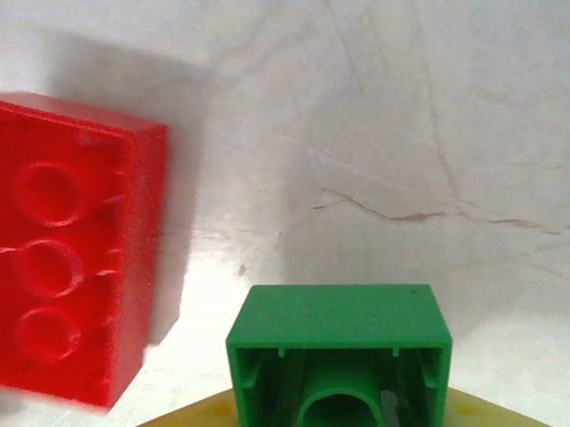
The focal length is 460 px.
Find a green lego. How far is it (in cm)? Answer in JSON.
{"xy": [339, 366], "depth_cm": 7.1}
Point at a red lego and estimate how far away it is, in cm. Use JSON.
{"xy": [70, 174], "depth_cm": 8.7}
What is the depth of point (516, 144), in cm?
10.3
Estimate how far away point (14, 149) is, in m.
0.086
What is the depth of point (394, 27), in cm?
9.6
